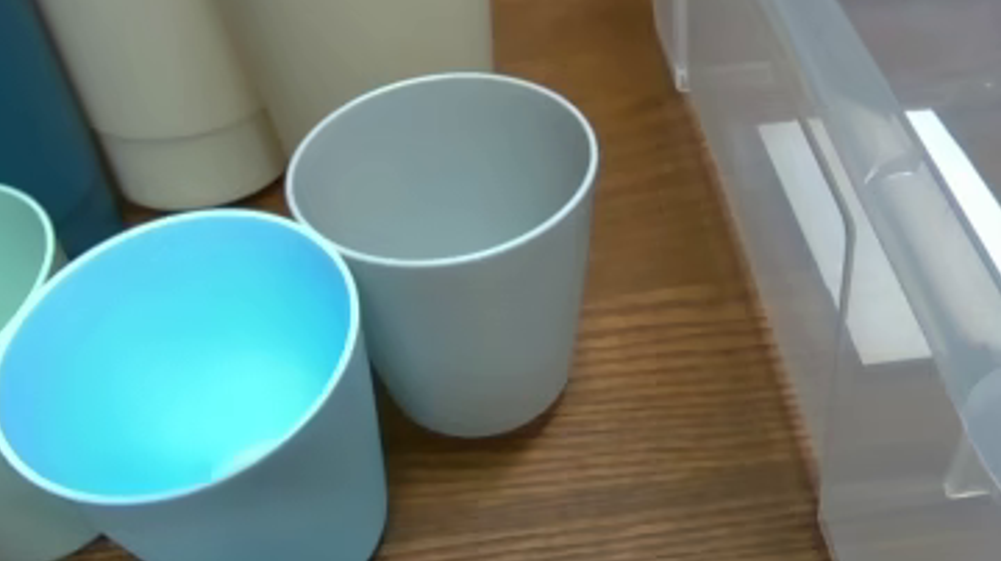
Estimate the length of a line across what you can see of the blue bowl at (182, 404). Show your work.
Real size ≈ 9.1 cm
Edges: (58, 275), (384, 511)
Size in pixels = √((384 - 58)² + (511 - 275)²) = 402 px
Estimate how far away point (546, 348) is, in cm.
23.9
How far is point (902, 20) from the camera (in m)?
0.408
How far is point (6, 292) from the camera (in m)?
0.242
